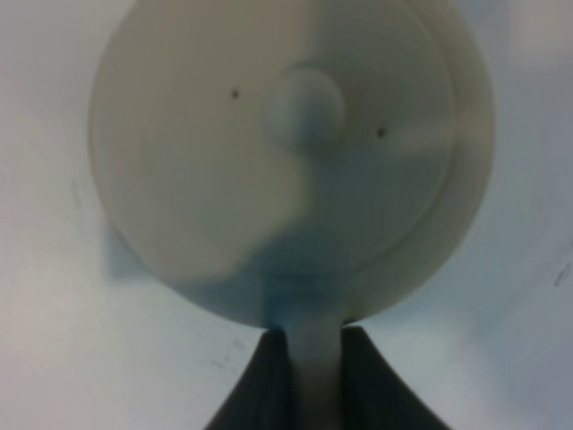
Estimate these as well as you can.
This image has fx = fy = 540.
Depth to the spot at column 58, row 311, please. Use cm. 17.3 centimeters
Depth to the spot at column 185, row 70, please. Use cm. 14.7 centimeters
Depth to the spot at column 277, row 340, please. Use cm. 10.8 centimeters
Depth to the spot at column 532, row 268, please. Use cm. 18.9 centimeters
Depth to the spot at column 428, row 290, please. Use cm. 18.5 centimeters
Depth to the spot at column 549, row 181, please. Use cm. 18.4 centimeters
